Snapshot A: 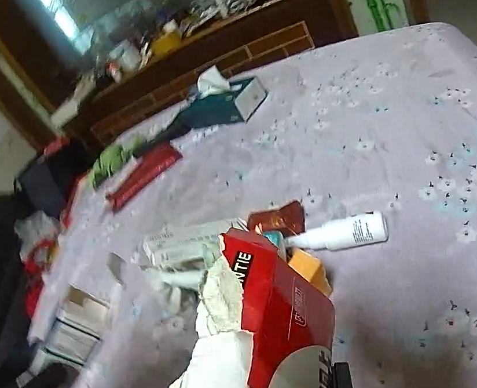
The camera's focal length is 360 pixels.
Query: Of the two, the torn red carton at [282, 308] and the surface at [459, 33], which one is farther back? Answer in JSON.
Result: {"answer": "surface at [459, 33]"}
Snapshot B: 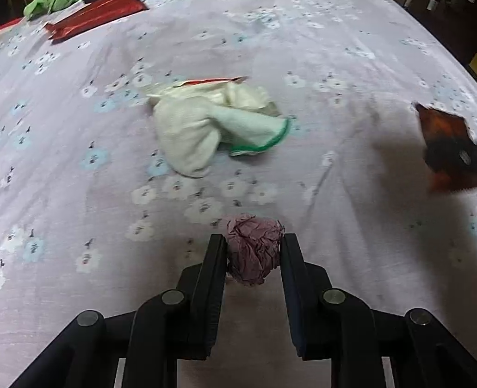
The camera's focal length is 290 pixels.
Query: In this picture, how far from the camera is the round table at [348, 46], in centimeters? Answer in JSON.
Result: {"answer_cm": 34.8}
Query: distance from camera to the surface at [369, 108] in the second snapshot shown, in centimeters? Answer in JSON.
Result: {"answer_cm": 27.6}
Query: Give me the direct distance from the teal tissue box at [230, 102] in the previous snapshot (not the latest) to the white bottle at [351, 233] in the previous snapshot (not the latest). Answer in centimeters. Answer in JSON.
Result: {"answer_cm": 38.6}
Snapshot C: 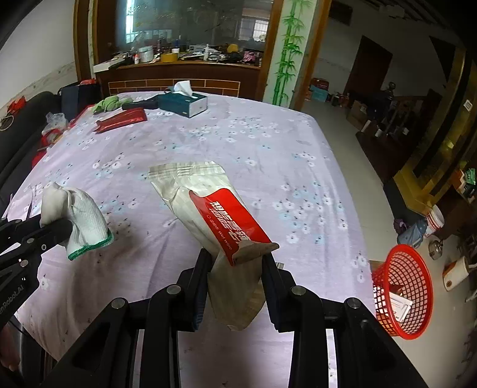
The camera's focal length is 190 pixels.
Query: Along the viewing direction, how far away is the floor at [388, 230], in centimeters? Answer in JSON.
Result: {"answer_cm": 135.2}
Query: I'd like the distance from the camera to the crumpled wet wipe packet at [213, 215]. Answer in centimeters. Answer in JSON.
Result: {"answer_cm": 11.2}
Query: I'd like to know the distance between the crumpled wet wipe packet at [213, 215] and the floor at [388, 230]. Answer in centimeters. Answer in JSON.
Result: {"answer_cm": 194.1}
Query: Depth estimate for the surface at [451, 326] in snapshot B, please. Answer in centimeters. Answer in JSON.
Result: {"answer_cm": 15.8}
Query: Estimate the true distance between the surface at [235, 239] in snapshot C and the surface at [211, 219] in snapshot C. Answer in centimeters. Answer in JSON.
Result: {"answer_cm": 1.9}
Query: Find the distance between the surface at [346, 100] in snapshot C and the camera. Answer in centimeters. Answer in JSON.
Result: {"answer_cm": 352.1}
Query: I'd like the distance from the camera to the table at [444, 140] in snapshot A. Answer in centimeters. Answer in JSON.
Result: {"answer_cm": 37.6}
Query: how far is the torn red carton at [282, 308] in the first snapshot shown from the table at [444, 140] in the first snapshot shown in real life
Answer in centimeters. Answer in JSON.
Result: {"answer_cm": 36.5}
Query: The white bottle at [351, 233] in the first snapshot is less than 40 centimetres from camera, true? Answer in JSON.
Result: {"answer": true}
